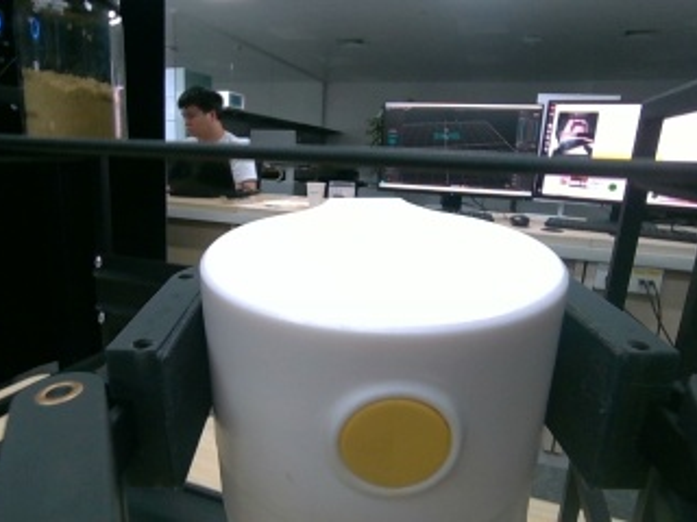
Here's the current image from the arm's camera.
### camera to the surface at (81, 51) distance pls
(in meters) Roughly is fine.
0.26 meters.

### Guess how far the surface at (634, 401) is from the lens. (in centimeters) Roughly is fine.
7 centimeters.

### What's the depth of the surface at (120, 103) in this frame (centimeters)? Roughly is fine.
28 centimeters.

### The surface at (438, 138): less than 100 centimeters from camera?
No.

